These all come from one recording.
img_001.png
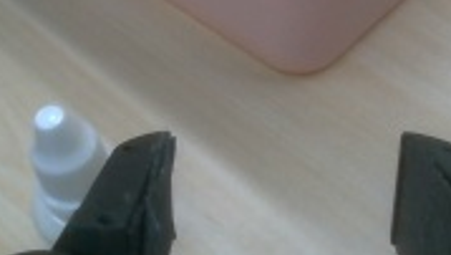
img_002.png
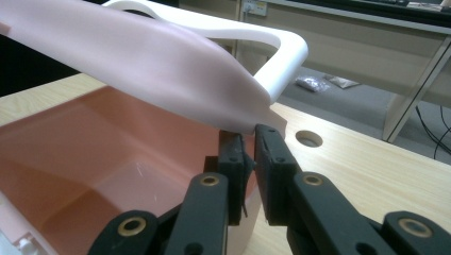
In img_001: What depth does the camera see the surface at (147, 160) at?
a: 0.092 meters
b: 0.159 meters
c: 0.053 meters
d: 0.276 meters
a
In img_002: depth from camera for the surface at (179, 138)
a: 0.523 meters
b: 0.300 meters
b
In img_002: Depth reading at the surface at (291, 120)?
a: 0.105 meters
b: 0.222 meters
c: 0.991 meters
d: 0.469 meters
d
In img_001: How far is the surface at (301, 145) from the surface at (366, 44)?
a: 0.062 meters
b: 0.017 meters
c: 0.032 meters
a
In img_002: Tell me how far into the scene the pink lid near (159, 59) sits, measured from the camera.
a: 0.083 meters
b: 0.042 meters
a
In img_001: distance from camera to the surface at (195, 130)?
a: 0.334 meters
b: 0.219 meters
b
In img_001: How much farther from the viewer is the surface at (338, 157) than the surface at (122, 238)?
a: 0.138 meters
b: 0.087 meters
a
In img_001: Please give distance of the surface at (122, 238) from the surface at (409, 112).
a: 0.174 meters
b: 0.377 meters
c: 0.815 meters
a
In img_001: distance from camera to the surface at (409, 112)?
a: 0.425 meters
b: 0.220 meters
b
